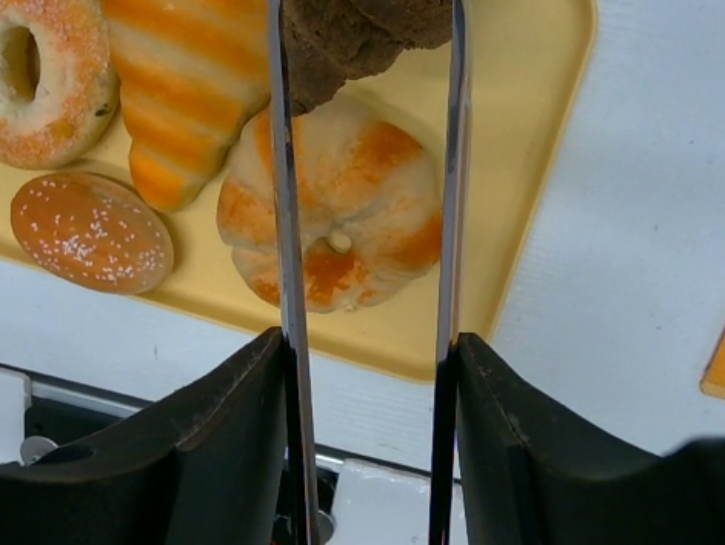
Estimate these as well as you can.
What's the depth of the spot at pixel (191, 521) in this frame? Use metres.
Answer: Around 0.08 metres.
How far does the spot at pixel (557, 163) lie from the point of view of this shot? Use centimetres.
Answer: Around 29 centimetres.
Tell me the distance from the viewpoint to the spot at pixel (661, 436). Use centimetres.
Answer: Around 32 centimetres.
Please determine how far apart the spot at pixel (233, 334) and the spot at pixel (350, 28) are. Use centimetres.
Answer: Around 21 centimetres.
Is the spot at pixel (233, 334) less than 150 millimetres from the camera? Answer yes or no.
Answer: No.
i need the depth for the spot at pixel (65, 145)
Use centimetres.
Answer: Around 30 centimetres.
